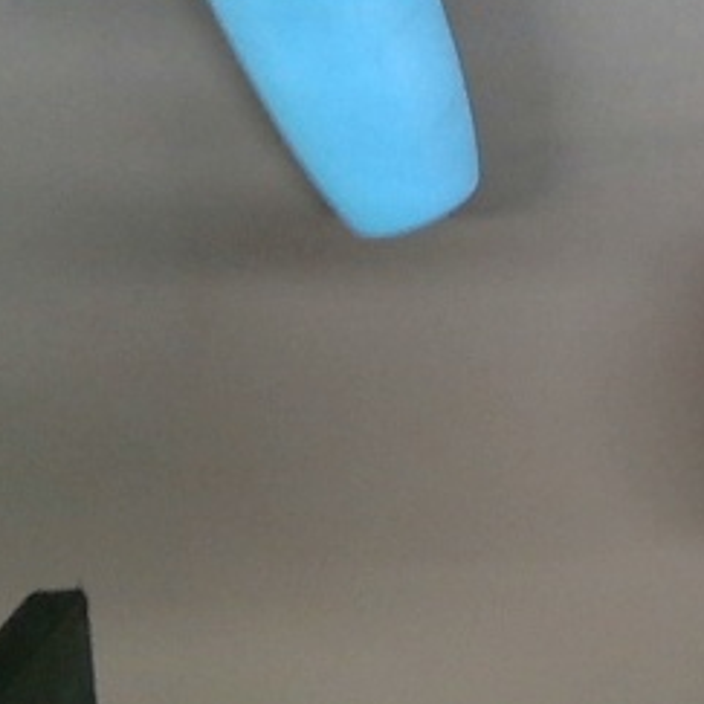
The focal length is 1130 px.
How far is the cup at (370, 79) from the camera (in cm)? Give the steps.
Actual size ≈ 7.1 cm
Opposite edges: (272, 121), (453, 44)
Apparent size = √((453 - 272)² + (121 - 44)²) = 197 px
Depth = focal length × actual size / apparent size = 1130 × 7.1 / 197 = 40.7 cm
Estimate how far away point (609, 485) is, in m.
0.495
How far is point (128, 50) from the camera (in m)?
0.445
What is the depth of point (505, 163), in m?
0.455
